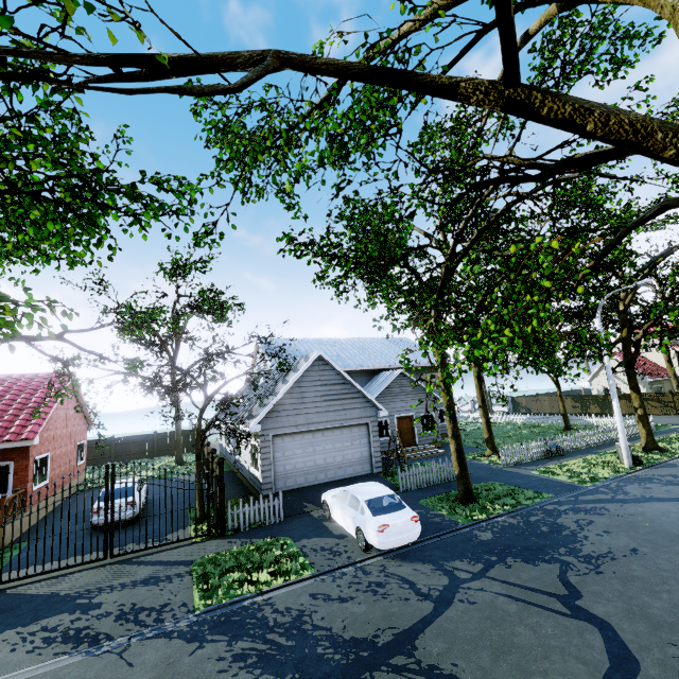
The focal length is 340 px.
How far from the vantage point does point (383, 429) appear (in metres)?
23.2

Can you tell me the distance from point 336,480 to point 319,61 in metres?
15.7

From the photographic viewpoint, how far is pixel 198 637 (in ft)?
23.1

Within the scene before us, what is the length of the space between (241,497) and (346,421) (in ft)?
20.2

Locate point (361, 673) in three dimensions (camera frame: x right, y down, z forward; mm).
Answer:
(370, 5674, 5773)

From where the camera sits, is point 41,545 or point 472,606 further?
point 41,545

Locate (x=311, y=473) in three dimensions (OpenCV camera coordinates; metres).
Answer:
(-1.30, 6.20, 15.67)

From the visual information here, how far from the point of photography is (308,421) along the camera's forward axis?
1591 centimetres

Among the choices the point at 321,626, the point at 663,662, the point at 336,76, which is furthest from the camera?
the point at 321,626

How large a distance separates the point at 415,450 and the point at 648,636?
16886 millimetres

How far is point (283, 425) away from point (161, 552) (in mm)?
6205

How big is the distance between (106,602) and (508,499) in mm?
13172

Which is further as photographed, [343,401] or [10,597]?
[343,401]

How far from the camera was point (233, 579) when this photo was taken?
359 inches

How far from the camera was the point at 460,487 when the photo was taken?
13352 millimetres

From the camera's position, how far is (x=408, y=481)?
15.5 m

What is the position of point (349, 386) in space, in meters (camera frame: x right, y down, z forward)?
(0.51, 2.39, 17.16)

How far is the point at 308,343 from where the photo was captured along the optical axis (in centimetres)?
2944

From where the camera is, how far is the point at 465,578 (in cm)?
831

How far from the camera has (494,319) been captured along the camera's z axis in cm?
575

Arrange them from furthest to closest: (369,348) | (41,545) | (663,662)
(369,348) → (41,545) → (663,662)

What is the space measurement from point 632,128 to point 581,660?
25.7 ft

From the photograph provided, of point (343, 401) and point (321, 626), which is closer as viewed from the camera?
point (321, 626)
